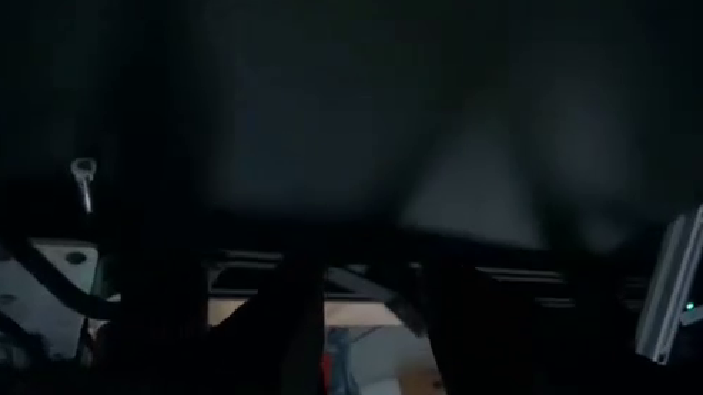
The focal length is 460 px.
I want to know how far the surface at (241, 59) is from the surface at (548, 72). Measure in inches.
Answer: About 5 inches.
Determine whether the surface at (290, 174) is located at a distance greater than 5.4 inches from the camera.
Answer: Yes.
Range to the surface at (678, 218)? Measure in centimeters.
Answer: About 37 centimeters.
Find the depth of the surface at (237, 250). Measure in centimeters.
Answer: About 27 centimeters.
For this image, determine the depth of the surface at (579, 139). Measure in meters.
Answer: About 0.25 meters.
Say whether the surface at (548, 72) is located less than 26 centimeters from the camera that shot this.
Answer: Yes.
